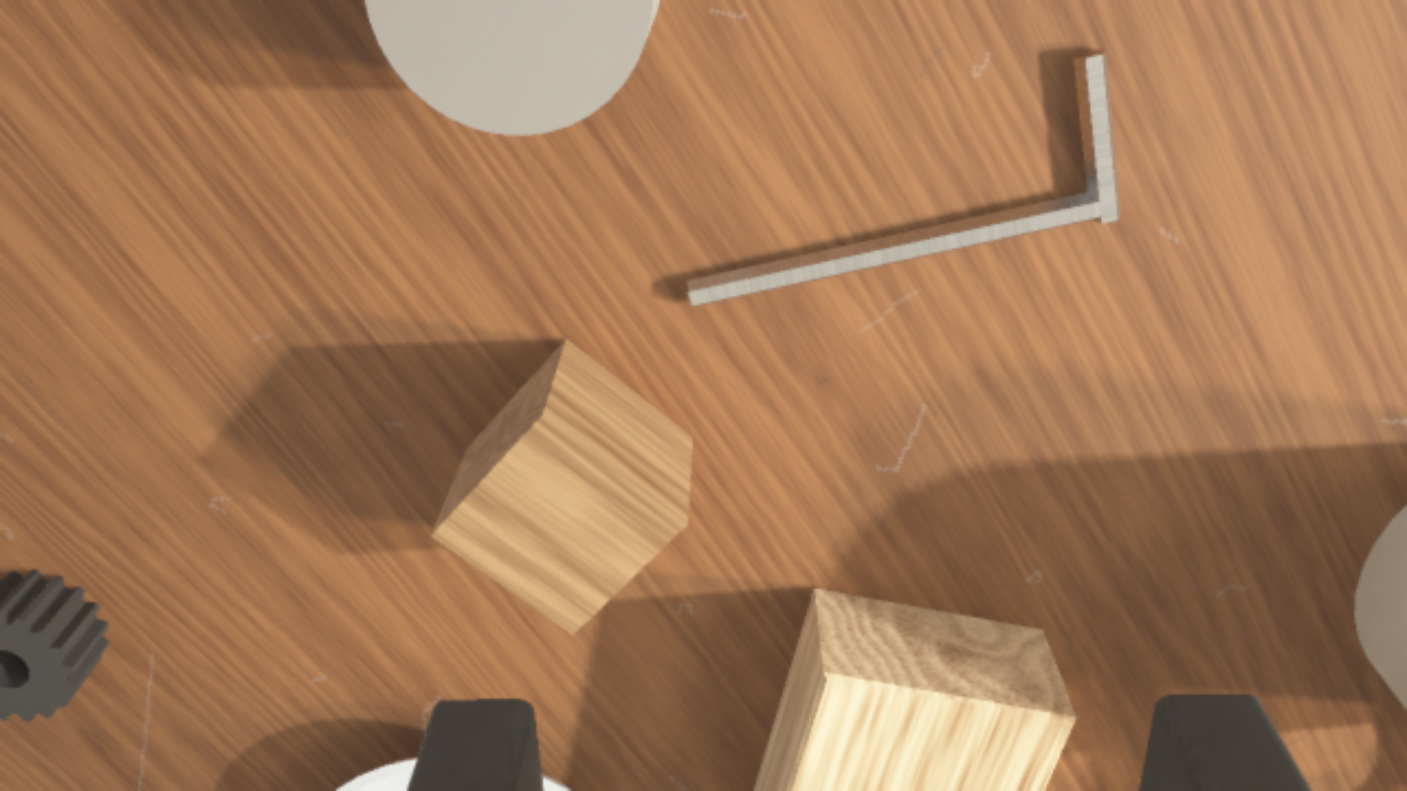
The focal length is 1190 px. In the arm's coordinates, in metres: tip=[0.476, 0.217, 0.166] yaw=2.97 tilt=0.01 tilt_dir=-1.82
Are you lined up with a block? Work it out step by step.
Block: at (570, 491)
Where the gripper would land: (786, 311)
Gap right in the picture ≈ -0.040 m
Gap up in the picture ≈ -0.021 m
Picture right, in the arm's axes = (cos(yaw), sin(yaw)) = (cos(2.97), sin(2.97)) = (-0.985, 0.171)
Picture up, in the arm's axes = (-sin(yaw), cos(yaw)) = (-0.171, -0.985)
Move = gap right · picture right + gap up · picture up = -0.040 · (-0.985, 0.171) + (-0.021) · (-0.171, -0.985) = (0.043, 0.014) m
Goal = tip + move = (0.476, 0.217) + (0.043, 0.014) = (0.519, 0.231) m
Length of the move = √(0.043² + 0.014²) = 0.045 m
Lined up (within 0.02 m)? 0.045 ≥ 0.02, so no
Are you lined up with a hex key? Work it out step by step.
Hex key: at (959, 231)
Where the gripper would land: (786, 311)
Gap right in the picture ≈ 0.032 m
Gap up in the picture ≈ 0.018 m
Picture right, in the arm's axes = (cos(yaw), sin(yaw)) = (cos(2.97), sin(2.97)) = (-0.985, 0.171)
Picture up, in the arm's axes = (-sin(yaw), cos(yaw)) = (-0.171, -0.985)
Move = gap right · picture right + gap up · picture up = 0.032 · (-0.985, 0.171) + 0.018 · (-0.171, -0.985) = (-0.035, -0.012) m
Goal = tip + move = (0.476, 0.217) + (-0.035, -0.012) = (0.441, 0.205) m
Length of the move = √((-0.035)² + (-0.012)²) = 0.037 m
Lined up (within 0.02 m)? 0.037 ≥ 0.02, so no
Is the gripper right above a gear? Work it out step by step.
Gear: at (45, 642)
Where the gripper would land: (786, 311)
Gap right in the picture ≈ -0.159 m
Gap up in the picture ≈ -0.067 m
Picture right, in the arm's axes = (cos(yaw), sin(yaw)) = (cos(2.97), sin(2.97)) = (-0.985, 0.171)
Picture up, in the arm's axes = (-sin(yaw), cos(yaw)) = (-0.171, -0.985)
Move = gap right · picture right + gap up · picture up = -0.159 · (-0.985, 0.171) + (-0.067) · (-0.171, -0.985) = (0.168, 0.039) m
Goal = tip + move = (0.476, 0.217) + (0.168, 0.039) = (0.644, 0.256) m
Length of the move = √(0.168² + 0.039²) = 0.172 m
Lined up (within 0.02 m)? 0.172 ≥ 0.02, so no
